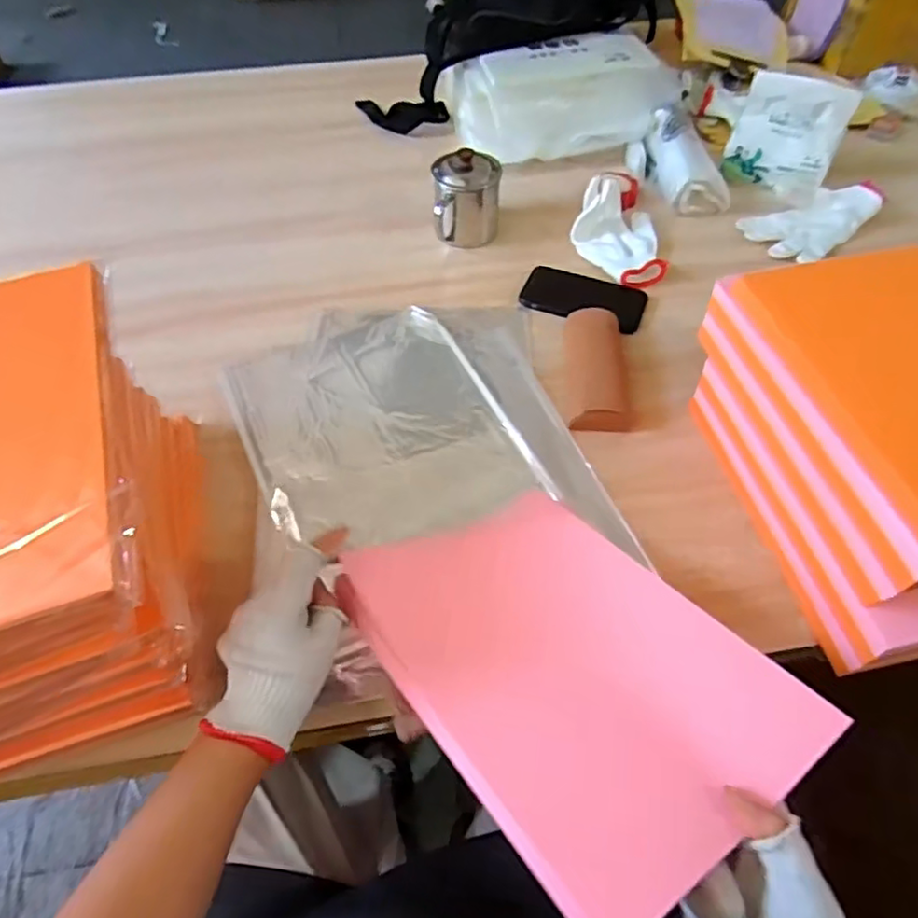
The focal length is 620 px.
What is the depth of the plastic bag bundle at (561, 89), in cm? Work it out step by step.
Edges: (452, 119), (677, 73)
Physical size ≈ 35.6 cm
Size in the image = sqrt((677 - 452)^2 + (119 - 73)^2) = 230 px
Distance = focal length * physical size / size in the image = 620 * 35.6 / 230 = 96.0 cm
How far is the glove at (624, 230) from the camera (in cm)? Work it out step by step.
Edges: (598, 174), (643, 290)
Physical size ≈ 16.5 cm
Size in the image = sqrt((643 - 598)^2 + (290 - 174)^2) = 124 px
Distance = focal length * physical size / size in the image = 620 * 16.5 / 124 = 82.5 cm
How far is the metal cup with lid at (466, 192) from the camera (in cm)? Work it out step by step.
Edges: (466, 148), (466, 249)
Physical size ≈ 13.6 cm
Size in the image = 249 - 148 = 101 px
Distance = focal length * physical size / size in the image = 620 * 13.6 / 101 = 83.5 cm
